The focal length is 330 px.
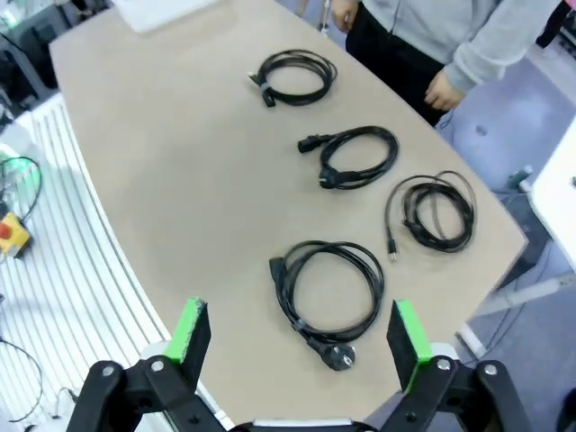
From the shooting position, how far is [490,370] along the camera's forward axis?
0.270 feet

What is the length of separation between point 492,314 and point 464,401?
5.233 feet

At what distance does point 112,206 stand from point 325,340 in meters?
0.41

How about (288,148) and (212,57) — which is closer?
(288,148)

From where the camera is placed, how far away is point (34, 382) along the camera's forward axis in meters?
0.48

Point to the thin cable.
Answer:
(434,211)

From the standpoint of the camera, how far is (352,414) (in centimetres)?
39.9

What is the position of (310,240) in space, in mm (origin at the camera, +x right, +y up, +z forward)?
(31, -27, 494)

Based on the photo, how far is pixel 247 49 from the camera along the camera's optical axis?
654 mm

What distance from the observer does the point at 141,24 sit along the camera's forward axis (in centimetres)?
63.8

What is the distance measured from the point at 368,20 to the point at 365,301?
0.72m

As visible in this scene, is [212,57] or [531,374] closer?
[212,57]

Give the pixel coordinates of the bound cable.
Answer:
[295,76]

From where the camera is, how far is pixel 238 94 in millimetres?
600

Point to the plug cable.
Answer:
(328,293)

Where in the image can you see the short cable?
[353, 157]

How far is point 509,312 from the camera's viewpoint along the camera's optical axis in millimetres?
1336

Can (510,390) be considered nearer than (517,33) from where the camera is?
Yes

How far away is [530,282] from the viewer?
1395mm

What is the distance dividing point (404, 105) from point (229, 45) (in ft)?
1.35

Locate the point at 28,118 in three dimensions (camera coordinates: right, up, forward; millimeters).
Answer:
(-817, 327, 741)
